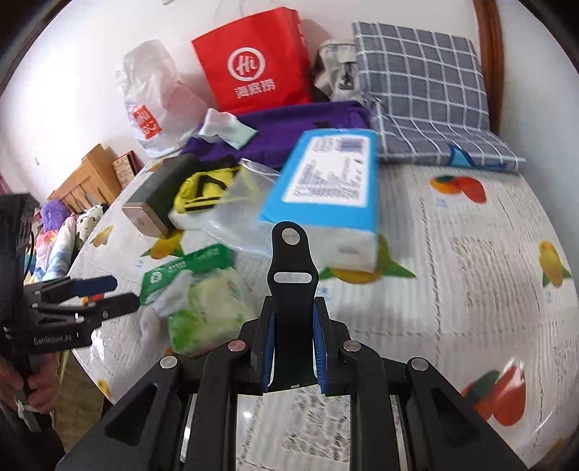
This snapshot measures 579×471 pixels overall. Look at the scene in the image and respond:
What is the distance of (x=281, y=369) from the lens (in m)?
0.095

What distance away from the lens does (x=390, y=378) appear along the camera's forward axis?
0.061 meters

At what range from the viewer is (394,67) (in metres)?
0.266

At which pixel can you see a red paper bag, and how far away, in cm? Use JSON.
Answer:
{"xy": [253, 62], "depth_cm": 35.1}

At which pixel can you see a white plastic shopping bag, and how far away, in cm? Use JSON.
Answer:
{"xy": [152, 98], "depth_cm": 35.4}

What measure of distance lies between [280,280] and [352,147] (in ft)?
0.529

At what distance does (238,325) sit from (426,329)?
14.2 centimetres

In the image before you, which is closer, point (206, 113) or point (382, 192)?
point (382, 192)

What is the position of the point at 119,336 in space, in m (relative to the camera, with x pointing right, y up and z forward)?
(-0.208, -0.107, 0.189)

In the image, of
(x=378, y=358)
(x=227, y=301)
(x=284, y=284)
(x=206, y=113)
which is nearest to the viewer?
(x=378, y=358)

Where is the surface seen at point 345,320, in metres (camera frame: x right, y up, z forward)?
(0.039, -0.057, 0.160)

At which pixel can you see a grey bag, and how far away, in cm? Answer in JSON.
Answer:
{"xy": [337, 69], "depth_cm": 35.4}

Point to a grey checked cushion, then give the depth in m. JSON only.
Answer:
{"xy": [423, 83], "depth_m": 0.268}

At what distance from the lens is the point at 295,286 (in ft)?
0.359

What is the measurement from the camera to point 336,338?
81 mm

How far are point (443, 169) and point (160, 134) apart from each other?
1.979ft

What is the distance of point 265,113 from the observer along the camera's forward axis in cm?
43.0

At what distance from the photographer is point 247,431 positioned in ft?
0.391

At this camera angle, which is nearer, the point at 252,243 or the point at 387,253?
the point at 387,253

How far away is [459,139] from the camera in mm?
248

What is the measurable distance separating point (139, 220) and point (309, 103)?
411mm
